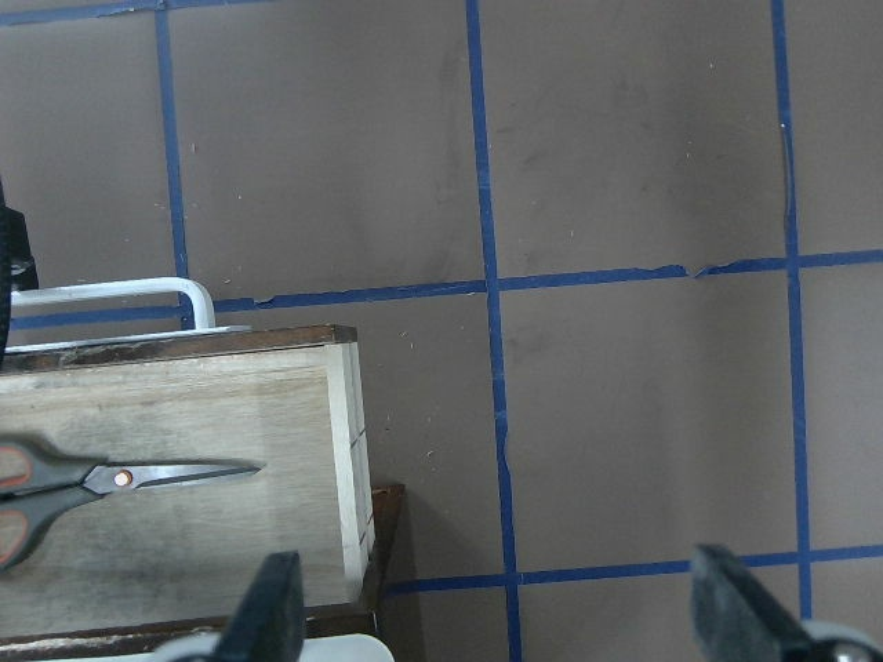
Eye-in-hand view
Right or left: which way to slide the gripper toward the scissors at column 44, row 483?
Left.

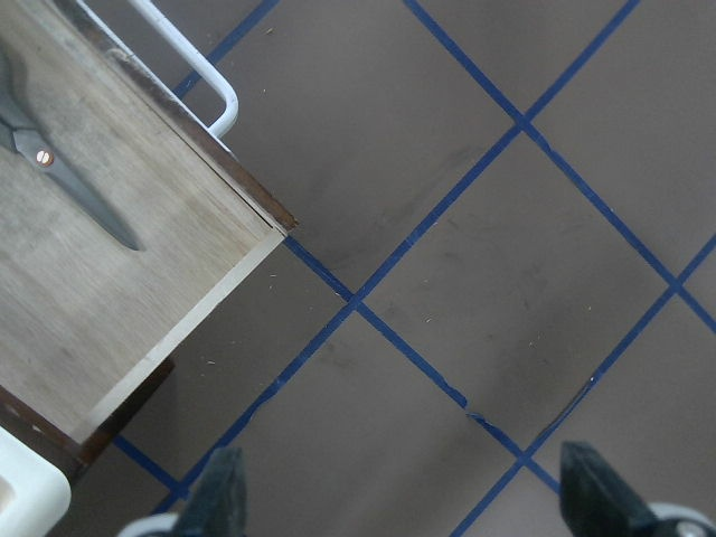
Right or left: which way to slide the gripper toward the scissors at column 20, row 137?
Left.

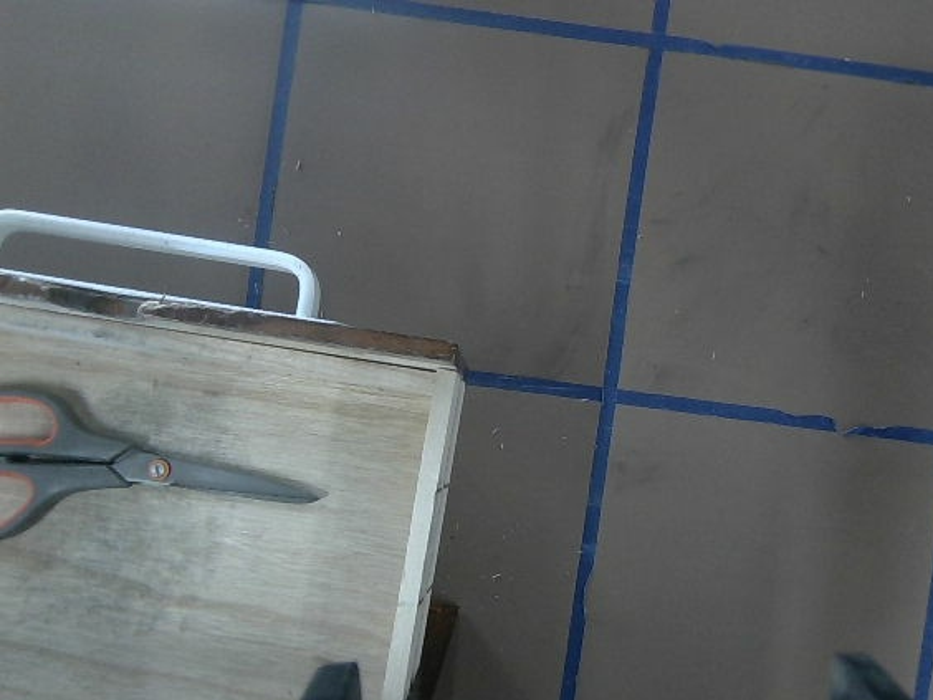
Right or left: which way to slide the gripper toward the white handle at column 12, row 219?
Left.

